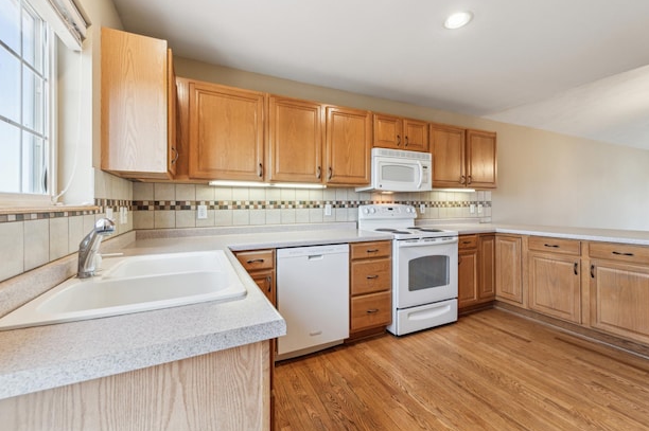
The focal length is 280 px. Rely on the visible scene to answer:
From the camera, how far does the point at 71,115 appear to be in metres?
1.29

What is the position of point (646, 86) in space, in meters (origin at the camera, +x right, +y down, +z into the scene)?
(3.42, -1.38, 2.95)

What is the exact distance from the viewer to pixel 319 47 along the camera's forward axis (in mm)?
2106

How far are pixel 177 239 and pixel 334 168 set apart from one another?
55.1 inches

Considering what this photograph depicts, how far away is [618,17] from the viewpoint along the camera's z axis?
5.77 ft

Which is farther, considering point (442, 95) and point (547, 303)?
point (442, 95)

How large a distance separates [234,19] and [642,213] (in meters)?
8.78

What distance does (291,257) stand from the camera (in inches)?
78.5

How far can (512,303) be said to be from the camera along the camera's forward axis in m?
2.83

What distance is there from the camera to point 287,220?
2.60m

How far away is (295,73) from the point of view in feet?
8.21

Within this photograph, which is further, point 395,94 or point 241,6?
point 395,94

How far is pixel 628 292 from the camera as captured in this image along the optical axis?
6.80 ft

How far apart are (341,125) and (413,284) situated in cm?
155

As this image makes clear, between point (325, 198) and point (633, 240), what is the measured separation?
2393 millimetres

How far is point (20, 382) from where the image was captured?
451 mm

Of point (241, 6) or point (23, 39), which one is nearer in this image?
point (23, 39)

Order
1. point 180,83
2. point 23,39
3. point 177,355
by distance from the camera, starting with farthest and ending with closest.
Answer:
point 180,83 > point 23,39 > point 177,355

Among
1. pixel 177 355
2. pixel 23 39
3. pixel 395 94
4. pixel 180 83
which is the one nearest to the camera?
pixel 177 355

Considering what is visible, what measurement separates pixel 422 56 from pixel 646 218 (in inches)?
302

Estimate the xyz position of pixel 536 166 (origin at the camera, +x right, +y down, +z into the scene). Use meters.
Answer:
(3.22, -0.75, 4.23)

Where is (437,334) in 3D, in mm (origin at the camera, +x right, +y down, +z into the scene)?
(983, 1035, 2427)

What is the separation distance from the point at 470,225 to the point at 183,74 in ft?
11.4
